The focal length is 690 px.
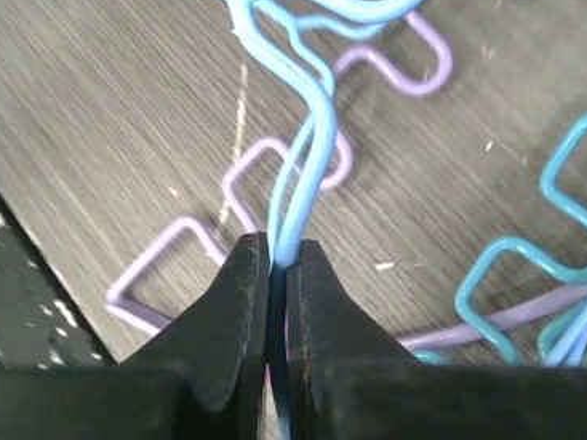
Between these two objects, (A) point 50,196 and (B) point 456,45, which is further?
(A) point 50,196

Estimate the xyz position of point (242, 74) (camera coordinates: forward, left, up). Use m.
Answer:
(0.277, 0.021, 0.059)

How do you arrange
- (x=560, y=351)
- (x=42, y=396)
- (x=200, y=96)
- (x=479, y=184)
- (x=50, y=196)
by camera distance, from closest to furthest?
(x=42, y=396)
(x=560, y=351)
(x=479, y=184)
(x=200, y=96)
(x=50, y=196)

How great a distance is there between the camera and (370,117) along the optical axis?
0.260 meters

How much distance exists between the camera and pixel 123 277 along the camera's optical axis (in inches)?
11.48

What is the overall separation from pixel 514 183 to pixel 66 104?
0.640 ft

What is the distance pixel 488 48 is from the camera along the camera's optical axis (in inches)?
9.61

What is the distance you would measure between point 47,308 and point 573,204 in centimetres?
22.2

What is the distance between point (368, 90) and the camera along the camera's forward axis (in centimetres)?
26.0

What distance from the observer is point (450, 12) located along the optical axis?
9.79 inches

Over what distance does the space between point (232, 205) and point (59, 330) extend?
0.347 feet

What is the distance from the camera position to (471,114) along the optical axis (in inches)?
9.72

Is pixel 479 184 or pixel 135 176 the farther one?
pixel 135 176

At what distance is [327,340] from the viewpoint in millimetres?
89

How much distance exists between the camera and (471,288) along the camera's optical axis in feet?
0.774

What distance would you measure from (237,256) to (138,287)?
0.582 feet

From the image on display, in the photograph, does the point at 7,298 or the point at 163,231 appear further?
the point at 7,298

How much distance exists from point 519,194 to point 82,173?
184 millimetres

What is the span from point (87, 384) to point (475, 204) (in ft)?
0.739

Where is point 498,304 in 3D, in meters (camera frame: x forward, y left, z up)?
(0.245, -0.072, -0.029)

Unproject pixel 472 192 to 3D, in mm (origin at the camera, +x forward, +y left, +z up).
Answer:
(247, -64, 10)

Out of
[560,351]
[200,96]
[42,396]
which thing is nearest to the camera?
[42,396]

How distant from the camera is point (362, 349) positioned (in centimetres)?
8.6
